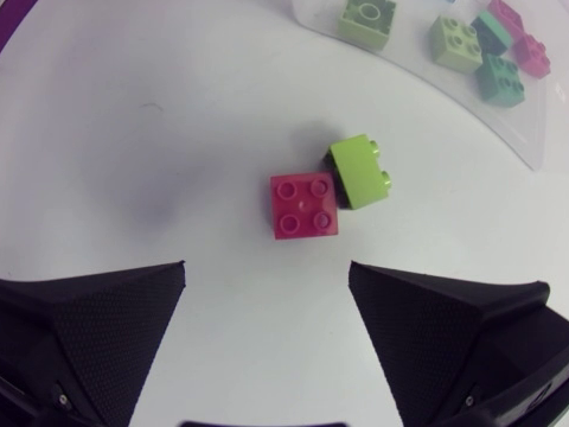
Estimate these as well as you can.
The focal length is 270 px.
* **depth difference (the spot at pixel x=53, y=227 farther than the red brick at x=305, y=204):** 1.1 in.
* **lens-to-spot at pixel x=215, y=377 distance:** 6.1 in.
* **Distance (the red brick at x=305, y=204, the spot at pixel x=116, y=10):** 9.3 in.
